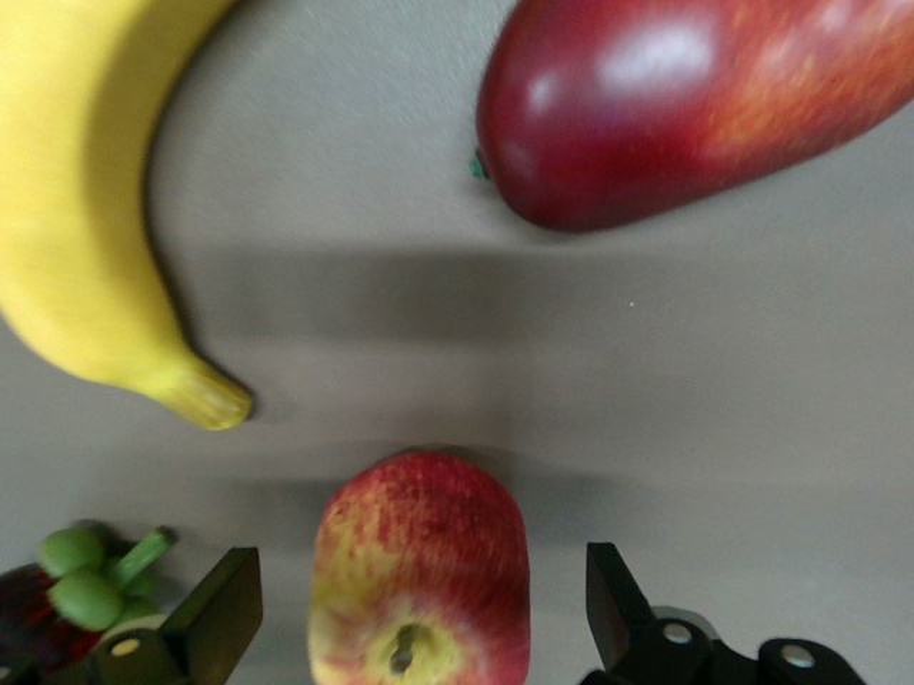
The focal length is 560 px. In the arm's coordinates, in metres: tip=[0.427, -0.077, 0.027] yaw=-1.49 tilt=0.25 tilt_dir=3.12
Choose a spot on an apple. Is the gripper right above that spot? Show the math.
Apple: pixel (419, 585)
Spot straight below the gripper: (426, 557)
Gap right in the picture: about 0.001 m
Gap up in the picture: about 0.010 m, ignoring height (the point only appears below the landing spot because of the viewpoint)
Picture right, in the arm's axes = (cos(yaw), sin(yaw)) = (cos(-1.49), sin(-1.49)) = (0.081, -0.997)
Picture up, in the arm's axes = (-sin(yaw), cos(yaw)) = (0.997, 0.081)
Move = gap right * picture right + gap up * picture up = 0.001 * (0.081, -0.997) + 0.010 * (0.997, 0.081) = (0.010, 0.000) m
Goal = tip + move = (0.427, -0.077) + (0.010, 0.000) = (0.437, -0.077) m
Length of the move = sqrt(0.010^2 + 0.000^2) = 0.010 m
Lined up (within 0.02 m)? 0.010 < 0.02, so yes
